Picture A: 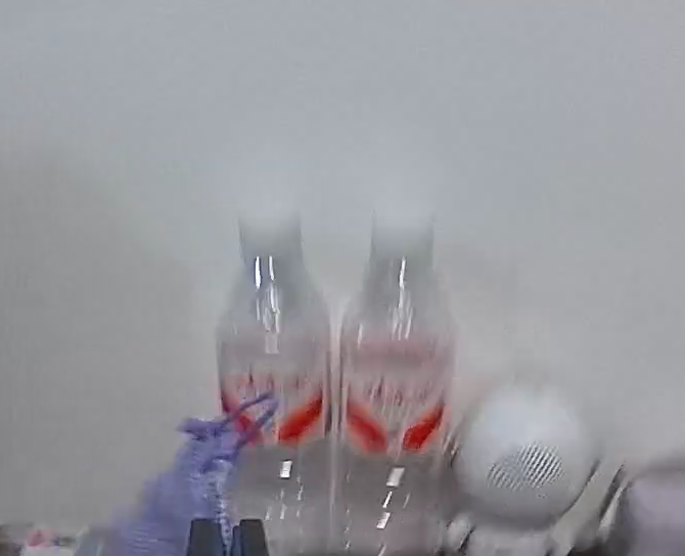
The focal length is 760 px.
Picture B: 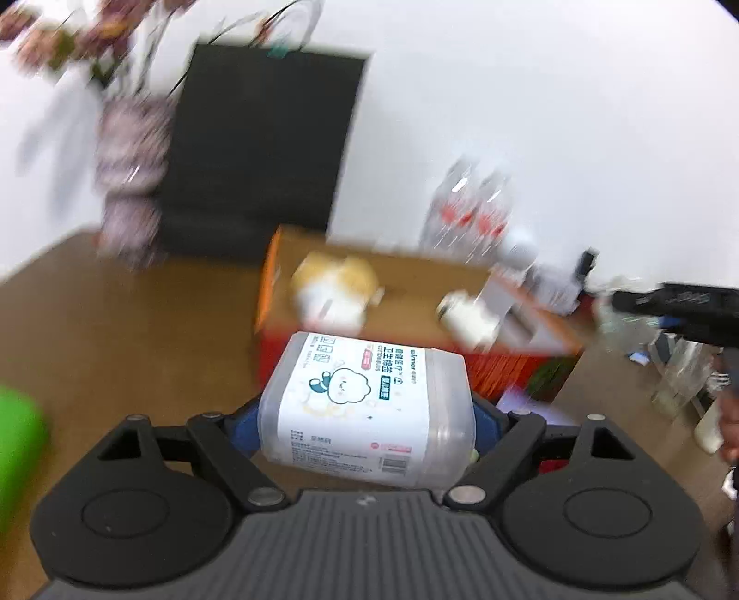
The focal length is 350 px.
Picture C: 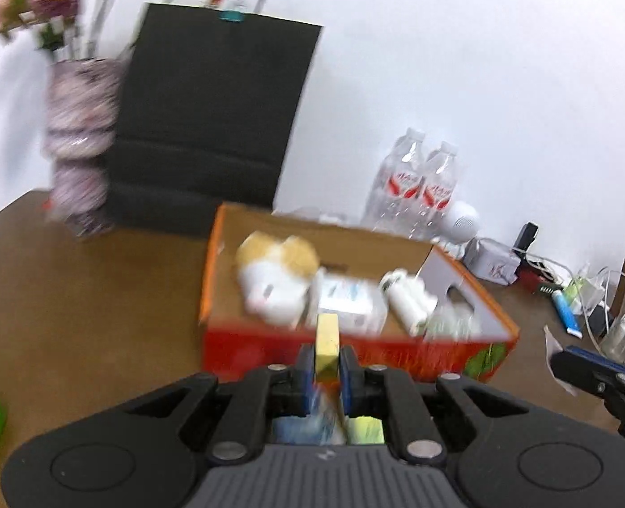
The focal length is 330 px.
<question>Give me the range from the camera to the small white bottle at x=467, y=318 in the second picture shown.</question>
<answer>42.9 cm.</answer>
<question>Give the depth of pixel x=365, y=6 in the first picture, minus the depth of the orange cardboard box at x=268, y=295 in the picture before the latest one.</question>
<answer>12.2 cm.</answer>
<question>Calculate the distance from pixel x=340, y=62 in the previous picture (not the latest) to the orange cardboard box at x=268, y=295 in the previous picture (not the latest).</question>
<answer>33.0 cm.</answer>
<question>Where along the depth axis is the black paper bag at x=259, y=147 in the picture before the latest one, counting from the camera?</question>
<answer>40.4 cm.</answer>
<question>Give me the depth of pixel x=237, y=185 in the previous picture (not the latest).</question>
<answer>42.2 cm.</answer>
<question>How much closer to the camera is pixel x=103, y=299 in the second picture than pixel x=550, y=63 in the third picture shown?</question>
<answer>16.4 cm.</answer>
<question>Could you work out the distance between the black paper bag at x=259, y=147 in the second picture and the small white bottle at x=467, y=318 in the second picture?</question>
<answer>35.2 cm.</answer>
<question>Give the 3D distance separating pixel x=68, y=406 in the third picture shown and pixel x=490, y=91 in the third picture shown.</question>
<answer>75.0 cm.</answer>
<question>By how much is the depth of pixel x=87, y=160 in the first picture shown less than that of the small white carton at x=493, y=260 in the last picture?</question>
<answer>20.0 cm.</answer>
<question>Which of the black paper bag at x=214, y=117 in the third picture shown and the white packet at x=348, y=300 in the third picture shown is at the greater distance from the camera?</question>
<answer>The black paper bag.</answer>
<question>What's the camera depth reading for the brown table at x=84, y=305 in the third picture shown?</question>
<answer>28.6 cm.</answer>
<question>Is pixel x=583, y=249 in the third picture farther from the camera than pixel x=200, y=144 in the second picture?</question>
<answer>Yes.</answer>
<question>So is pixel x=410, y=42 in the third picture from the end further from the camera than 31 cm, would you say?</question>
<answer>Yes.</answer>
